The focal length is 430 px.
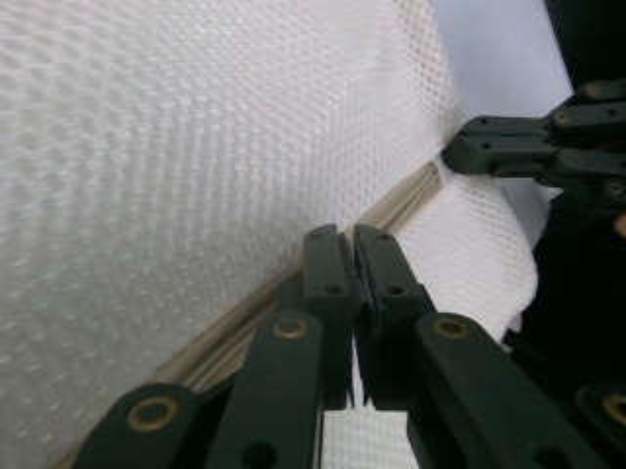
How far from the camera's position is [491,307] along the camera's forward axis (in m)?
0.184

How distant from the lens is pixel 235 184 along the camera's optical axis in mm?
118

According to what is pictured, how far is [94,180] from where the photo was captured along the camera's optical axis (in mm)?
95

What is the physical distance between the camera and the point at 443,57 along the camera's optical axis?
0.182 m

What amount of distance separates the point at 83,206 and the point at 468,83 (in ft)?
0.702

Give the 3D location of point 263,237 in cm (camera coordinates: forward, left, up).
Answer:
(12.4, 1.5, -0.1)

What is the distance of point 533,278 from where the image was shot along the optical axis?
0.666 feet

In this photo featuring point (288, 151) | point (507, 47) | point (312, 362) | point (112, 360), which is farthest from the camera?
point (507, 47)

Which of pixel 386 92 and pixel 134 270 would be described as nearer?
pixel 134 270

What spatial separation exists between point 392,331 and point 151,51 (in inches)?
3.58

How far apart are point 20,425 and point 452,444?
0.079 metres

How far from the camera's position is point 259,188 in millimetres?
124

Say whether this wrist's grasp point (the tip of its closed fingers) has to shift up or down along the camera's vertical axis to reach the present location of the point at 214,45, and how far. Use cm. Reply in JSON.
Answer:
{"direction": "up", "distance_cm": 6.2}

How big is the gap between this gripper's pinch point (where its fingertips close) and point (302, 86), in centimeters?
6.4

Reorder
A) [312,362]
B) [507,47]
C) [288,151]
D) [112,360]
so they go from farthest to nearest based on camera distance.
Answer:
[507,47], [288,151], [112,360], [312,362]

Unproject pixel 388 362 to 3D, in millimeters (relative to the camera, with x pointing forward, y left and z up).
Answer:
(79, -14, -24)

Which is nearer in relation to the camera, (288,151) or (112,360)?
(112,360)

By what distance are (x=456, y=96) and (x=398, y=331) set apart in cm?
14.4

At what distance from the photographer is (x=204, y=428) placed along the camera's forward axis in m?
0.060

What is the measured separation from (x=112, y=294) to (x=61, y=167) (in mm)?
30

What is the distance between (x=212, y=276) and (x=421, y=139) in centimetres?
11.0

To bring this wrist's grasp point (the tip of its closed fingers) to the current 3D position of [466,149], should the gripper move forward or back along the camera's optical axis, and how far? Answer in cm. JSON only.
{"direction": "forward", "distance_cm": 6.4}

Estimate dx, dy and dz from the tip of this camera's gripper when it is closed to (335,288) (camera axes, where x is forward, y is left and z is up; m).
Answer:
(-0.032, 0.003, -0.003)

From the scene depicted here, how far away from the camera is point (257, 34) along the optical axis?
133mm

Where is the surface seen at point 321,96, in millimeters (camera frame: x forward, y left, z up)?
(146, -3, 47)

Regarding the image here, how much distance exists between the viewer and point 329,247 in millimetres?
96

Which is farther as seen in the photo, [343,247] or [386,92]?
[386,92]
